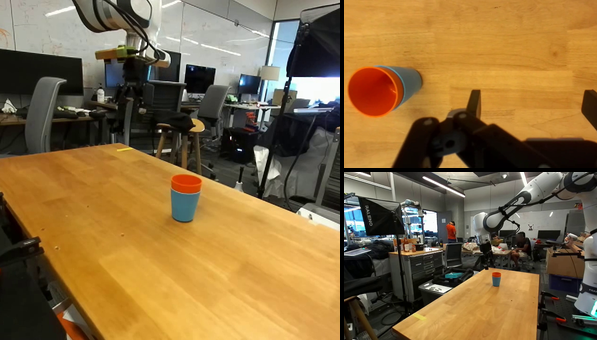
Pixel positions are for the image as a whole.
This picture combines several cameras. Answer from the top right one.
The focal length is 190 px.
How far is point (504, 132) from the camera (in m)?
0.093
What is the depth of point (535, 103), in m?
0.374
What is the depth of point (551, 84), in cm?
36.6
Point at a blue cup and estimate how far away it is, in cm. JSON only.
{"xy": [410, 79], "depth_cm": 33.0}
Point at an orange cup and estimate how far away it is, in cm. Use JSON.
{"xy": [373, 91], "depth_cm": 33.4}
